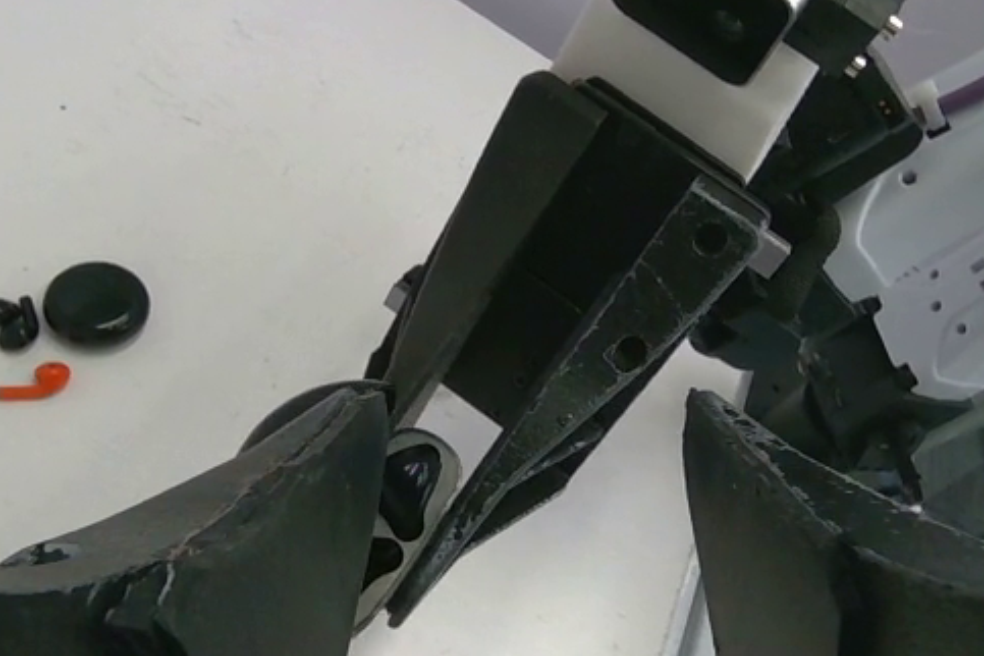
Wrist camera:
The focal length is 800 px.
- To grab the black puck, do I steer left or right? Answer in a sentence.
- Horizontally, the black puck is offset from the gripper to the left.
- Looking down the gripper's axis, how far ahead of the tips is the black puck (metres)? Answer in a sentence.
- For the fingertips to be even with the black puck, the arm must advance 0.179 m.
